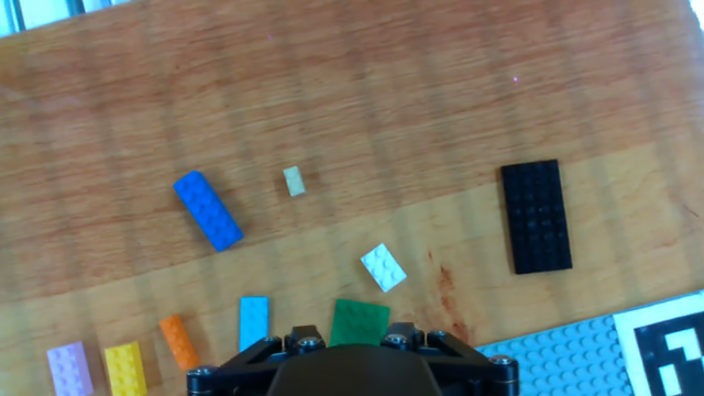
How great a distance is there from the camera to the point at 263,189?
29.6 centimetres

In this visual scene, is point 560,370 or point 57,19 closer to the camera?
point 560,370

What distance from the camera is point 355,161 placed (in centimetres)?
29.4

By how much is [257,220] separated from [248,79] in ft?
0.28

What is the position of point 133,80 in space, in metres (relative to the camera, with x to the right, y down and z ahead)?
(-0.135, -0.075, 0.301)

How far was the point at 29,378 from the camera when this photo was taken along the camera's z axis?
298 millimetres

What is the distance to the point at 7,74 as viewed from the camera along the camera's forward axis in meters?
0.30

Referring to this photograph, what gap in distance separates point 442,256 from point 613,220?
0.326 ft

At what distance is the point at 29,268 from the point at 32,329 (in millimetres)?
36

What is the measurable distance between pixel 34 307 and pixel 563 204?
0.32 metres

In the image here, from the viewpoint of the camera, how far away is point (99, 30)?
0.995ft

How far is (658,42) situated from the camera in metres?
0.29

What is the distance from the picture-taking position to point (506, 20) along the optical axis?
0.29 metres

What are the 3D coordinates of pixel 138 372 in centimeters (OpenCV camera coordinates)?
(-12.6, 9.7, 28.9)

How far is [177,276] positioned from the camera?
0.972ft

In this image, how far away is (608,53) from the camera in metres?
0.29

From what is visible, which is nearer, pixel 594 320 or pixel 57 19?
pixel 594 320

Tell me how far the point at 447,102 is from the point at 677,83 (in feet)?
0.43

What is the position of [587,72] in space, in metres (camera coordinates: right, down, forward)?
(0.134, -0.077, 0.289)

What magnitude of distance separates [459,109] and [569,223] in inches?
3.60
